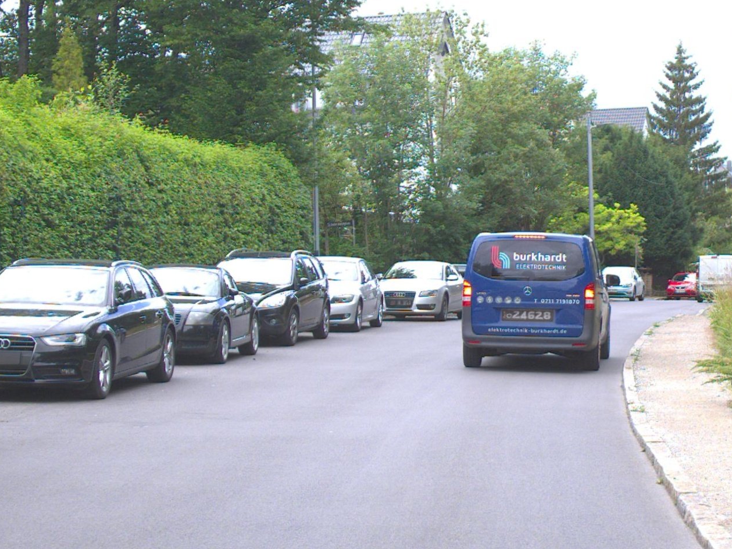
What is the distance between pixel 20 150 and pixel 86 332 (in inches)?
371

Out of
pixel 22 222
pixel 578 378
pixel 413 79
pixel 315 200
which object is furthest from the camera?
pixel 413 79

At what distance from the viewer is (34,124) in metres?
30.8

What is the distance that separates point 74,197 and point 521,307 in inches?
324

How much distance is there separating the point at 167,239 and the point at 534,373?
1128 cm

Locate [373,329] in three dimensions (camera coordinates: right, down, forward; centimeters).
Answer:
(14, 104, 3781)

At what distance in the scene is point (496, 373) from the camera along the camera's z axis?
85.9 feet

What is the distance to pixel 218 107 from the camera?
4812 cm

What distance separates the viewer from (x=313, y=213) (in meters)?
47.3

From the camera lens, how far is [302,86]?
48.3m

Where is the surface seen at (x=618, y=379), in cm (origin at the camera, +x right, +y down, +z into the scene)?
(329, 136, 2588)

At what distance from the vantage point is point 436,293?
45.2 m

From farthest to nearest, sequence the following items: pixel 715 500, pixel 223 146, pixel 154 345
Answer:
pixel 223 146
pixel 154 345
pixel 715 500

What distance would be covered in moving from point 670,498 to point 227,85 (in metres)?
37.4

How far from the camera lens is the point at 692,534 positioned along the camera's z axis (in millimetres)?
11155

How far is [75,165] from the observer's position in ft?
104

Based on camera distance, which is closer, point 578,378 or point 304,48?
point 578,378

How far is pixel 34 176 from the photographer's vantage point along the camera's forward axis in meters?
29.2

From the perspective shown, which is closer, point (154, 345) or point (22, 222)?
point (154, 345)

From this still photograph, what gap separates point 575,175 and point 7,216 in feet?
172

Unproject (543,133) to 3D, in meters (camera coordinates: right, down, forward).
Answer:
(6.98, -5.50, 77.90)

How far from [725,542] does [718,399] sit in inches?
432
